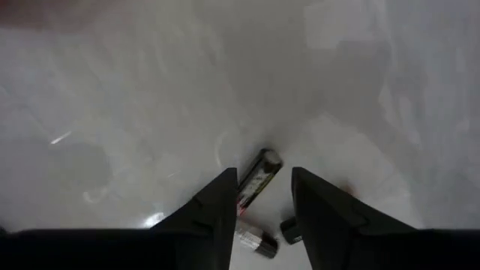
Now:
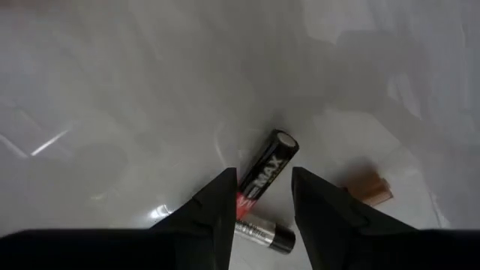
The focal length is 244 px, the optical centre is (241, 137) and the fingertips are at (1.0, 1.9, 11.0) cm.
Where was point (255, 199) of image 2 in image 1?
[244, 207]
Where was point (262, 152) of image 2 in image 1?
[251, 168]
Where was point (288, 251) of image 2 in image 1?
[272, 256]
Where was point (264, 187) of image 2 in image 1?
[252, 197]
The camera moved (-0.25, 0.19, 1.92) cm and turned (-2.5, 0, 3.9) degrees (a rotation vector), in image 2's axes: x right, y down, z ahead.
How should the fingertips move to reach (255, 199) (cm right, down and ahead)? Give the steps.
Match in image 1: (244, 207)
Lens distortion: small
Corrected for the turn = (244, 207) rotated by (2.5, 0, -3.9) degrees = (248, 195)
Disparity in x = 248 − 255 = -7 px, too small to triangulate
Depth ≈ 13.0 cm
Right of the camera = (x − centre x) × depth / focal length = (255 − 241) × 13.0 / 244 = 0.7 cm
Down from the camera = (y − centre y) × depth / focal length = (199 − 137) × 13.0 / 244 = 3.3 cm
From the fingertips = (right, down, depth) − fingertips = (0.7, 3.3, 13.0) − (1.0, 1.9, 11.0) = (-0.3, 1.4, 2.0) cm
Between the fingers? no
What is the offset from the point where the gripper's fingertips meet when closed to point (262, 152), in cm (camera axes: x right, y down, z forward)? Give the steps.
Match in image 1: (251, 168)
Lens distortion: small
Corrected for the turn = (251, 168) rotated by (2.5, 0, -3.9) degrees = (253, 156)
Disparity in x = 253 − 262 = -9 px, too small to triangulate
Depth ≈ 12.0 cm
Right of the camera = (x − centre x) × depth / focal length = (262 − 241) × 12.0 / 244 = 1.0 cm
Down from the camera = (y − centre y) × depth / focal length = (152 − 137) × 12.0 / 244 = 0.7 cm
From the fingertips = (right, down, depth) − fingertips = (1.0, 0.7, 12.0) − (1.0, 1.9, 11.0) = (0.0, -1.2, 1.0) cm
Between the fingers? maybe
